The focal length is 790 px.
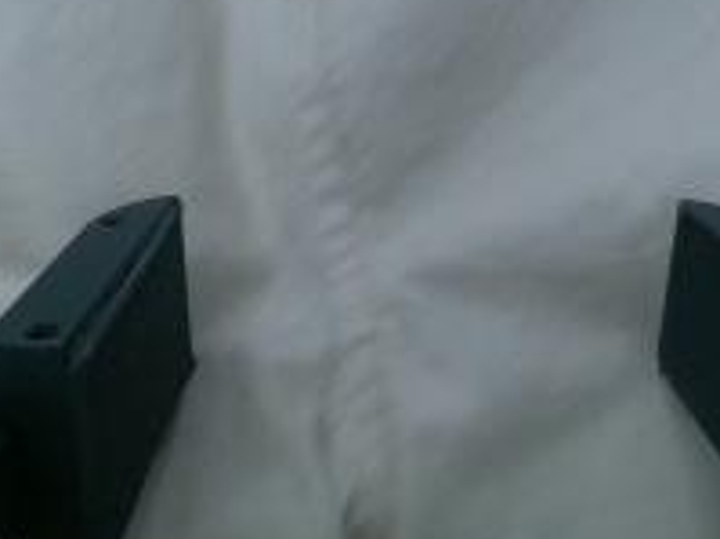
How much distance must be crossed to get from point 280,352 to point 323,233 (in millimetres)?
18

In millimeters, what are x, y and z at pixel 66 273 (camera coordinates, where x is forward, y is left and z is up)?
(80, 30, 0)

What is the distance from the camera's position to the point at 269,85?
0.384 ft

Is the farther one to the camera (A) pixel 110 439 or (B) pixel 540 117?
(B) pixel 540 117

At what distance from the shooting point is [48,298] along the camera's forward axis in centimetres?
7.6

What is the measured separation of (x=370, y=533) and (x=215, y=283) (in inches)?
1.46

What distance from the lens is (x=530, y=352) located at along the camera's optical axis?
97 mm

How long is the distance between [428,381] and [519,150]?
0.117 feet

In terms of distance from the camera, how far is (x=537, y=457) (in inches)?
3.69

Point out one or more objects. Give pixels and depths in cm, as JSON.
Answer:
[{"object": "cloth", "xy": [352, 262], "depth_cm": 10.4}]

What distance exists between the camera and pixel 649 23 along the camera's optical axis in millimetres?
116

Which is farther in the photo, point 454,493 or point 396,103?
point 396,103

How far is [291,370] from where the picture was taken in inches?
3.87

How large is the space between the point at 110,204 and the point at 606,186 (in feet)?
0.225

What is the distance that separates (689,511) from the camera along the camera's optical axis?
0.297 feet

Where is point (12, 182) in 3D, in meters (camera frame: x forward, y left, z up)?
(0.115, 0.051, 0.013)

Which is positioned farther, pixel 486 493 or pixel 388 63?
pixel 388 63

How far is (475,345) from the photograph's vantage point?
0.097m
